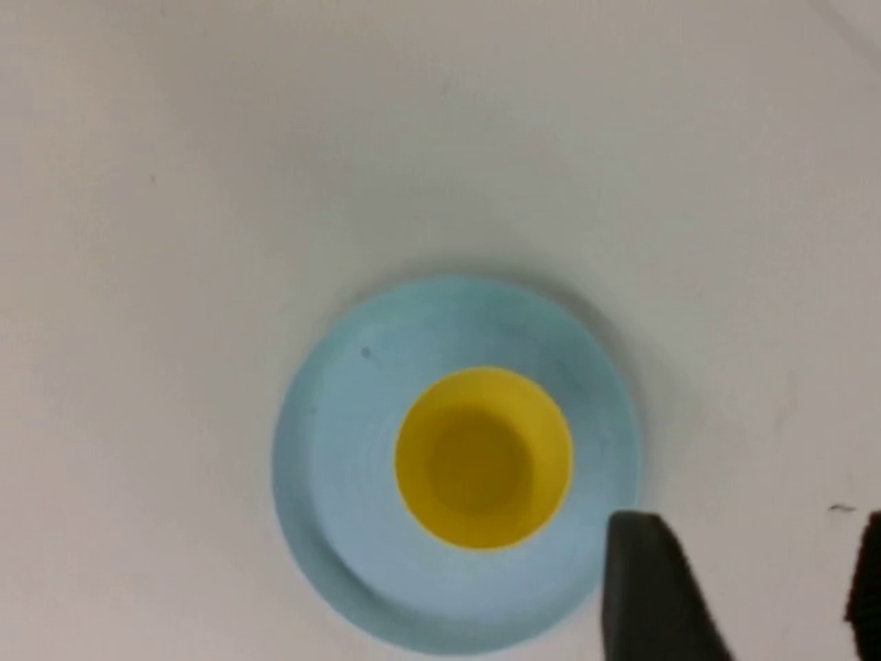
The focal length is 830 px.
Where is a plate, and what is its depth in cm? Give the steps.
Position in the image: (332, 470)
Edges: (372, 633), (536, 293)
Span in pixels = sqrt((536 - 372)^2 + (633 - 293)^2) = 377 px
True span: about 19.3 cm
Depth = focal length * true span / span in pixels = 830 * 19.3 / 377 = 42.5 cm
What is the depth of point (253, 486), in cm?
43.3
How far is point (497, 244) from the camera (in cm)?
44.5
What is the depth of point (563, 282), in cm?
44.2
